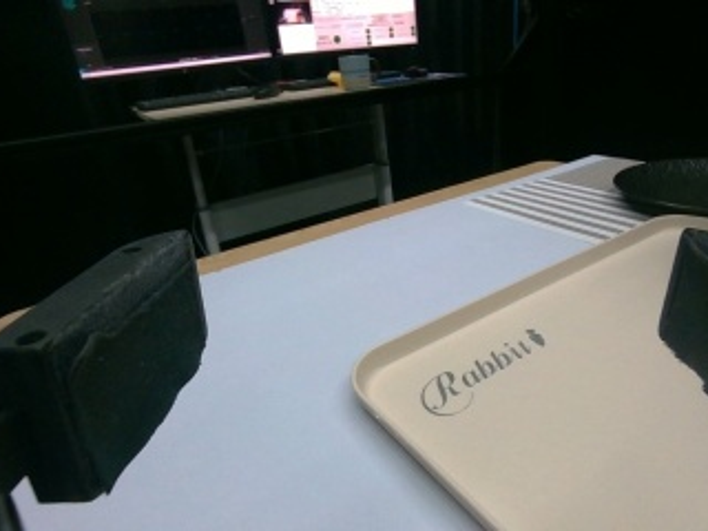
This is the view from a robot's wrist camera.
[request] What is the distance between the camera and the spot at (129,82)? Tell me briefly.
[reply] In camera coordinates, the spot at (129,82) has a depth of 1621 mm.
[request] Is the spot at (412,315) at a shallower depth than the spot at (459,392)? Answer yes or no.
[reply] No.
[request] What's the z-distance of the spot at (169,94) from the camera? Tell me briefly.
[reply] The estimated depth of the spot at (169,94) from the camera is 1665 mm.
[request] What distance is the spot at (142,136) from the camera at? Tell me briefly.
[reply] From where the picture was taken, the spot at (142,136) is about 1129 mm away.
